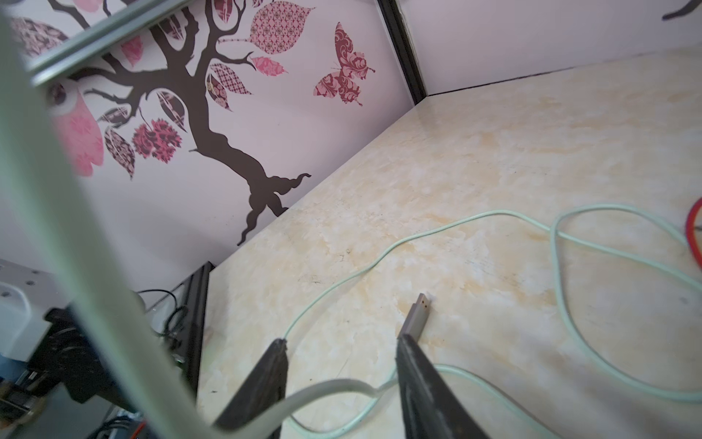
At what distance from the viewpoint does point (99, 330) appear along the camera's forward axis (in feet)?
0.135

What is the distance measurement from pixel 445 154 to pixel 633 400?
0.331 metres

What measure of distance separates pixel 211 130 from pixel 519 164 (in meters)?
0.584

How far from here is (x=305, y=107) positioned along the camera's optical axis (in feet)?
2.072

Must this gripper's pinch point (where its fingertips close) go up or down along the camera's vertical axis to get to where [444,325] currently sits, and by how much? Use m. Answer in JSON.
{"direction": "down", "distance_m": 0.042}

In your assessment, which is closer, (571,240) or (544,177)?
(571,240)

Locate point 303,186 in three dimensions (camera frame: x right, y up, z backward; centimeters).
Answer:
(-10.2, 5.6, -67.5)

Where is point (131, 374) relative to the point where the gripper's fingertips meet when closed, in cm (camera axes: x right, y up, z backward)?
(-3.5, 2.3, 5.1)

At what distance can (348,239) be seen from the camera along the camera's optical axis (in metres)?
0.370

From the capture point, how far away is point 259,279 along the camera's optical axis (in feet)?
1.380

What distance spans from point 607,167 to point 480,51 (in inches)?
16.92

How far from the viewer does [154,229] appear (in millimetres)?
556

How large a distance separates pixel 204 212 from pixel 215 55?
1.077ft

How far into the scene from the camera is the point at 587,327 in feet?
0.519

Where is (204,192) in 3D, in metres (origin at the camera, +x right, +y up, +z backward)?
(-0.321, 0.034, -0.581)

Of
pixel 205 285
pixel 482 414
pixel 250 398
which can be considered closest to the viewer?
pixel 250 398

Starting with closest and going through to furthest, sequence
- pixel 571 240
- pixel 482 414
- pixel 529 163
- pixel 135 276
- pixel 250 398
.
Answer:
pixel 250 398 < pixel 482 414 < pixel 571 240 < pixel 529 163 < pixel 135 276

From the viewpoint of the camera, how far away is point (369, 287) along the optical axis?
0.278m

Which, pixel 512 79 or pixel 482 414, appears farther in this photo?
pixel 512 79

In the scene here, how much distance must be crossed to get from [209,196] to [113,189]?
6.93 inches

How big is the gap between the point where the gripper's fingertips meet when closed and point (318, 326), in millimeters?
195

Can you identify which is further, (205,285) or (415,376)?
(205,285)

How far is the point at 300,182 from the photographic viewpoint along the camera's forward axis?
0.670 meters

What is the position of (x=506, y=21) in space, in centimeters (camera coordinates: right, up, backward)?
(32.3, 34.0, -47.9)

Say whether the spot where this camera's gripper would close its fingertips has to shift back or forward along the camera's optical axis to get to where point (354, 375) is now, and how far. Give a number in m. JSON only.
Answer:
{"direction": "forward", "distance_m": 0.119}

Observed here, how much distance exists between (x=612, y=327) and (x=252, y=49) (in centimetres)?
67.7

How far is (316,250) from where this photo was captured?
396 mm
